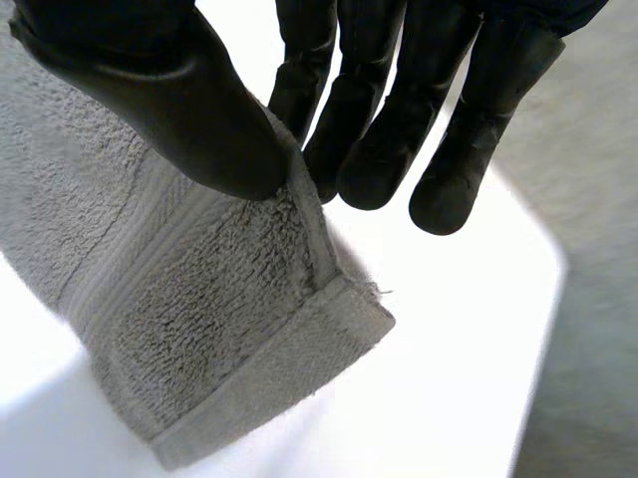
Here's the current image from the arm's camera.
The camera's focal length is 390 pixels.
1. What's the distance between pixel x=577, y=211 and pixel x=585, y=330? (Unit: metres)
0.229 m
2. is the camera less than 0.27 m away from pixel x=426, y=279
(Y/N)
N
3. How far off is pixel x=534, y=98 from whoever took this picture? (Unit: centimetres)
58.8 cm
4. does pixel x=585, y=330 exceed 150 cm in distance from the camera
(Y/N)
N
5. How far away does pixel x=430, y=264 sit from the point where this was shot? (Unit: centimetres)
43.3 cm
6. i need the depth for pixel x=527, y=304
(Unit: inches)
20.3 in
